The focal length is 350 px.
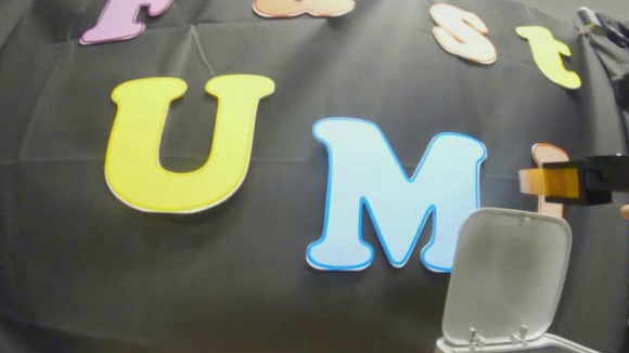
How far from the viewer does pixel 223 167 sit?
667mm

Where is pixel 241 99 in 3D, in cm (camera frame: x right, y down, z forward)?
(-15.0, -19.1, 71.1)

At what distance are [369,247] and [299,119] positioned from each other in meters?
0.329

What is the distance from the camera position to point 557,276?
42.0 cm

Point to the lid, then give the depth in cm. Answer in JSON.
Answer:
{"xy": [508, 270], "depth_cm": 41.8}

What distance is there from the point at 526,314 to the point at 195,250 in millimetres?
593

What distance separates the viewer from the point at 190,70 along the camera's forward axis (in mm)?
722

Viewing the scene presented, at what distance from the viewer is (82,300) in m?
0.562

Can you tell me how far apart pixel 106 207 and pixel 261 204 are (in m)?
0.325

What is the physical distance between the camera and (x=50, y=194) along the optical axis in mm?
611

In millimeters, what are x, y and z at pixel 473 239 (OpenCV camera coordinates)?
(209, 85, 415)

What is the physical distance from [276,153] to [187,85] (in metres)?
0.272

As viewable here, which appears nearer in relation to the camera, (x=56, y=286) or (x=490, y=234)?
(x=490, y=234)

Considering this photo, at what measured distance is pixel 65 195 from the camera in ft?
2.019

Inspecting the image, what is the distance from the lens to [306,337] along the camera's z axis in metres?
0.603

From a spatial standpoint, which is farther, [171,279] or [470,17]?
[470,17]

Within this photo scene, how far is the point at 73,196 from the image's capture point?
0.617 meters
